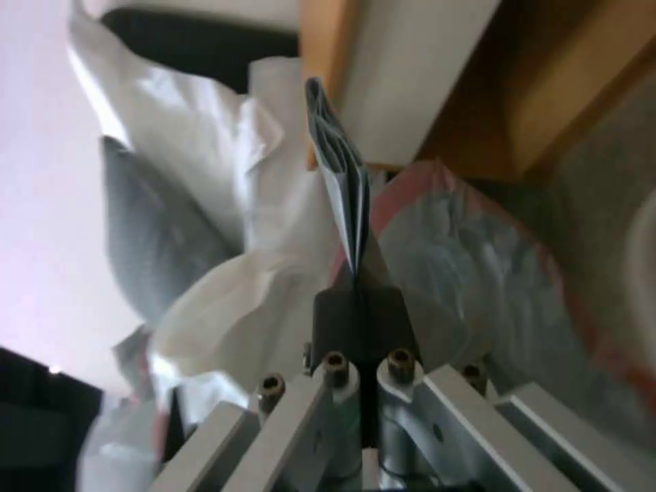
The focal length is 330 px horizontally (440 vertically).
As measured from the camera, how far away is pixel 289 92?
62.8 centimetres

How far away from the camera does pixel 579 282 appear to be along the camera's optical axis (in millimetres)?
547

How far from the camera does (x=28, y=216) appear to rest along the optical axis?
1050mm

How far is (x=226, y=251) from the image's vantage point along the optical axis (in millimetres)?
643

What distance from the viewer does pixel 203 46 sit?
2.172 ft

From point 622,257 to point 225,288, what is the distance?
561 millimetres

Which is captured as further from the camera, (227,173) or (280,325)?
(227,173)

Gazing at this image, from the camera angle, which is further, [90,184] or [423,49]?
[90,184]

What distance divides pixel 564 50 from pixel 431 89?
0.779ft

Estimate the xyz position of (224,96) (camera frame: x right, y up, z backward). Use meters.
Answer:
(-0.194, 0.205, -0.616)

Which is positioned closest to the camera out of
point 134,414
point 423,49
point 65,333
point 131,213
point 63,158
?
point 423,49

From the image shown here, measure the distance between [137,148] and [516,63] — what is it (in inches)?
26.92

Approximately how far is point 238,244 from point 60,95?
50.2 cm

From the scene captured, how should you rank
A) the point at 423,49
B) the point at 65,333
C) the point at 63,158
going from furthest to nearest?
the point at 65,333 → the point at 63,158 → the point at 423,49

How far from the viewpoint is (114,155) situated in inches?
23.04

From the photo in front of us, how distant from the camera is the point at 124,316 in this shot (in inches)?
66.17

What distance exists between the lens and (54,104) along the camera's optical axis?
2.520 feet

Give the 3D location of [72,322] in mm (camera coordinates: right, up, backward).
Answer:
(-1317, -305, -1688)

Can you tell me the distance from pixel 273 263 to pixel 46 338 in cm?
208.7

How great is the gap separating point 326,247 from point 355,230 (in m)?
0.386

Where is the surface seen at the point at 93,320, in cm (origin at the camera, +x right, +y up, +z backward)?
(-121.2, -29.8, -170.0)

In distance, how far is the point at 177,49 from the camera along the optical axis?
25.73 inches

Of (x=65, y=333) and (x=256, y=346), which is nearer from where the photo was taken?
(x=256, y=346)
